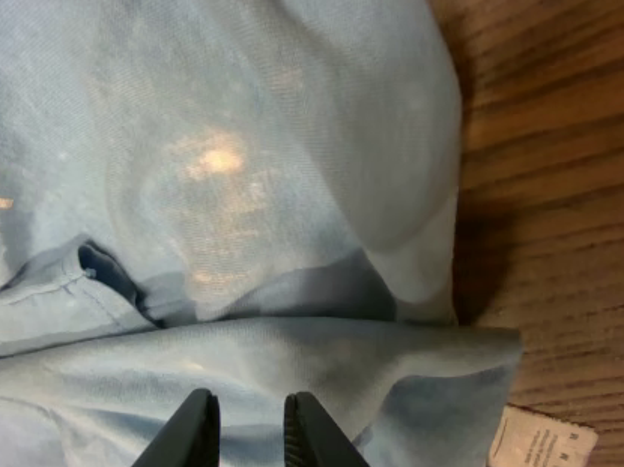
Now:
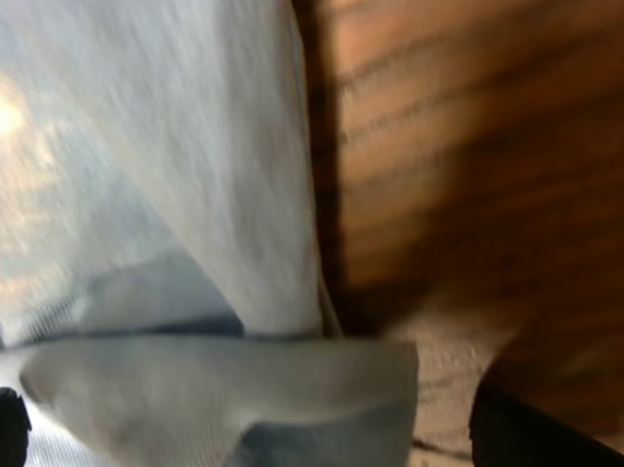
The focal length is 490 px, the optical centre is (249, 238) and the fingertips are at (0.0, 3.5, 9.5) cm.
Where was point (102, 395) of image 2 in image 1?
[303, 356]
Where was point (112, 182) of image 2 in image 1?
[304, 211]
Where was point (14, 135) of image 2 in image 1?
[234, 175]
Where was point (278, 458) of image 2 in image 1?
[410, 401]
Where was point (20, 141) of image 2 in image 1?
[239, 180]
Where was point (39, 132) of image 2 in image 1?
[255, 175]
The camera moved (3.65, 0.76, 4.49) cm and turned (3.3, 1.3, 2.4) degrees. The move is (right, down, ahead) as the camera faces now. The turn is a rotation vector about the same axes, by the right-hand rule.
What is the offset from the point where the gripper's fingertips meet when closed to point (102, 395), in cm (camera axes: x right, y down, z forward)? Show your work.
Match in image 1: (303, 356)
Lens distortion: small
With the camera's turn undone = (303, 356) rotated by (-3.3, -1.3, -2.4) degrees = (298, 384)
Shift in x = 298 - 102 = 196 px
Pixels from centre = 298 - 249 = 49 px
Depth = (focal length · move right - pixels from centre · move ahead) / shift = (490 · 3.65 - 49 · 4.49) / 196 = (1788.5 - 220.01) / 196 = 1568.49 / 196 = 8.0 cm
Right of the camera = (x - centre x) · depth / focal length = (102 - 249) · 8.0 / 490 = -2.4 cm
Down from the camera = (y - centre y) · depth / focal length = (395 - 238) · 8.0 / 490 = 2.6 cm
Offset = (right, down, depth) - fingertips = (-2.4, 2.6, 8.0) - (0.0, 3.5, 9.5) = (-2.4, -0.9, -1.5) cm
Would closing now pinch that exact spot? maybe
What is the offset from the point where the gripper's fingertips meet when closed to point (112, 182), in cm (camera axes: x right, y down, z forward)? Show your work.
Match in image 1: (304, 211)
Lens distortion: small
With the camera's turn undone = (304, 211) rotated by (-3.3, -1.3, -2.4) degrees = (292, 237)
Shift in x = 292 - 112 = 180 px
Pixels from centre = 292 - 249 = 43 px
Depth = (focal length · move right - pixels from centre · move ahead) / shift = (490 · 3.65 - 43 · 4.49) / 180 = (1788.5 - 193.07) / 180 = 1595.43 / 180 = 8.9 cm
Right of the camera = (x - centre x) · depth / focal length = (112 - 249) · 8.9 / 490 = -2.5 cm
Down from the camera = (y - centre y) · depth / focal length = (182 - 238) · 8.9 / 490 = -1.0 cm
Offset = (right, down, depth) - fingertips = (-2.5, -1.0, 8.9) - (0.0, 3.5, 9.5) = (-2.5, -4.5, -0.6) cm
Would closing now pinch that exact spot? no
